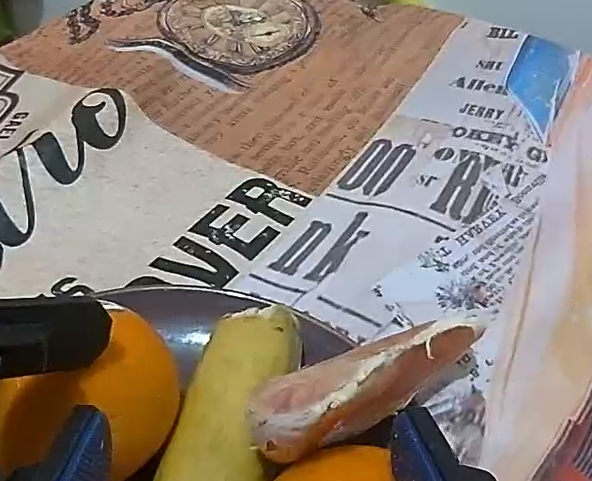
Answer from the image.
Pixel (246, 424) or pixel (170, 312): which one is farther away from the camera?
Pixel (170, 312).
Pixel (90, 118) vs pixel (192, 88): is the first one farther from the camera?
No.
Camera-to-pixel (18, 29) range?
Around 1.413 m.
does the camera sit more than 0.25 m from pixel (222, 3)
Yes.
Depth to pixel (312, 455), please.
Around 0.132 m.
How far from pixel (170, 312) is pixel (192, 88)?
Around 0.208 m.
If you measured straight from pixel (90, 118) to pixel (18, 29) with a ruler, what would you get?
Around 1.414 m.
Could you work out the distance between pixel (222, 3) and pixel (246, 424)?
Around 0.391 m.
